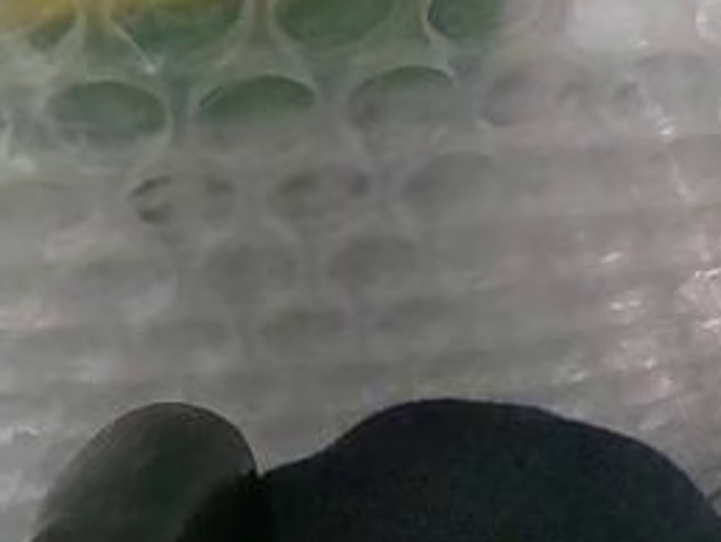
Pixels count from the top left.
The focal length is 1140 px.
**Camera-to-spot at <79, 101> range? Round it.**
roughly 4 inches

**What distance separates the spot at <610, 113> from the camera? Round it.**
roughly 4 inches

**Report the depth value at the spot at <384, 331>. Round it.**
roughly 4 inches

**Find the depth of the spot at <252, 182>. Round it.**
roughly 4 inches

**What's the camera's distance to the spot at <180, 185>? Round it.**
roughly 4 inches

**Give me the depth of the spot at <437, 37>. Round it.**
roughly 4 inches

**For this image, determine the depth of the spot at <403, 261>. Round it.**
roughly 4 inches

